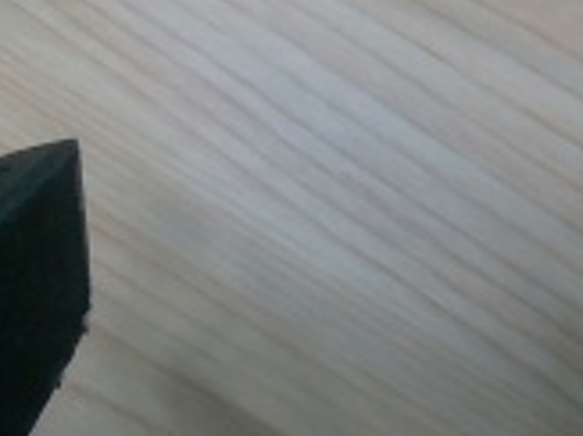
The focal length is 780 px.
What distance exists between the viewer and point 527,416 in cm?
11.2

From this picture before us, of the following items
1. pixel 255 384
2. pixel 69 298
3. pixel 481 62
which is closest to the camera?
pixel 69 298

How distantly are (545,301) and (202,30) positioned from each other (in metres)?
0.08

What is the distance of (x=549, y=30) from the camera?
139 millimetres

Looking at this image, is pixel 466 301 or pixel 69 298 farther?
pixel 466 301

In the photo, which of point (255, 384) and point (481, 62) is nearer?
point (255, 384)

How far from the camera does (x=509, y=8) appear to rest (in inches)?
5.60

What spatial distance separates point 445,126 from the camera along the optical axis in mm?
133

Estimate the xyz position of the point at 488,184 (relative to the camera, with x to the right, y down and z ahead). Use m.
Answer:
(0.033, -0.006, 0.127)

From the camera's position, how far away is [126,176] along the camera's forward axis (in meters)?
0.13

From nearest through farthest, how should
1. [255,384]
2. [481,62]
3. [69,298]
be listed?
[69,298] → [255,384] → [481,62]

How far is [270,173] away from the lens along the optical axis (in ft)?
0.43

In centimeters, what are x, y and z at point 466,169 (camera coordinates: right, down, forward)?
(2.9, -0.8, 12.9)

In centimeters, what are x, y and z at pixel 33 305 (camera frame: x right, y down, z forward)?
(-2.5, 0.8, 7.9)

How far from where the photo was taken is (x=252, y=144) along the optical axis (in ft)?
0.44

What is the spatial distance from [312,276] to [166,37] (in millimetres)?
56

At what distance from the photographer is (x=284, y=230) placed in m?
0.13

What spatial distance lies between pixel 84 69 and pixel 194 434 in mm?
70

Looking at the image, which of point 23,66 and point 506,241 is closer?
point 506,241

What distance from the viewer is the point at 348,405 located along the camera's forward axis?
0.375ft

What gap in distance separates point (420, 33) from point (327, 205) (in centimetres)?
3.9

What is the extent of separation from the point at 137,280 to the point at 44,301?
4.4 centimetres

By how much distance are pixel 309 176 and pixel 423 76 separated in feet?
0.09
